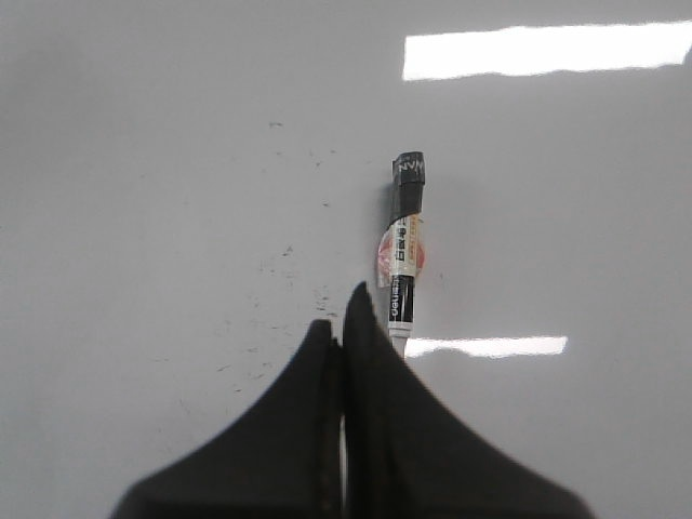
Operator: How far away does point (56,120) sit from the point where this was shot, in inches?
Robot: about 15 inches
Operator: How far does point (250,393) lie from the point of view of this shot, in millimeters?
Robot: about 328 millimeters
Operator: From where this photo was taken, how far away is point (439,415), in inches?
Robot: about 3 inches
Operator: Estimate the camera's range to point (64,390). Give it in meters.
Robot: about 0.33 meters
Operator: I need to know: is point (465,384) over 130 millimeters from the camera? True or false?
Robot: true
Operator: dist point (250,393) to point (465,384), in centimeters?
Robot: about 13 centimeters
